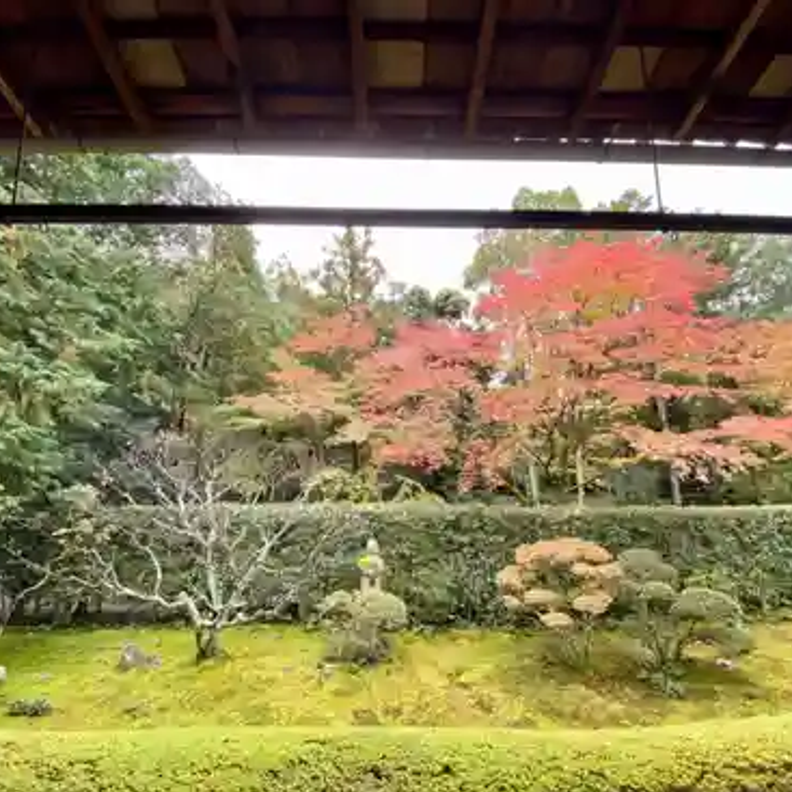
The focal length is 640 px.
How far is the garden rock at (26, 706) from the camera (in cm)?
471.9
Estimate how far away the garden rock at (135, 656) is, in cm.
549.2
